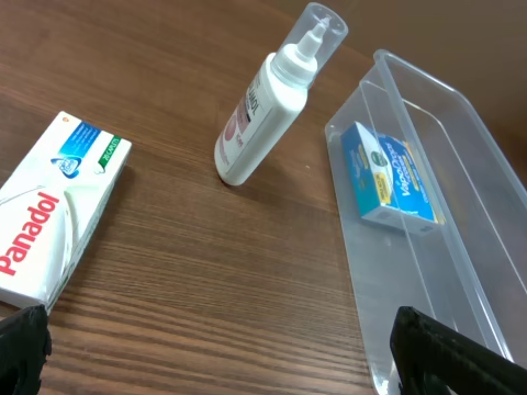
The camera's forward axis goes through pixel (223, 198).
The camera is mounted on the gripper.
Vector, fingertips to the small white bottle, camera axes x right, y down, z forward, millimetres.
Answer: (34, -97, 137)
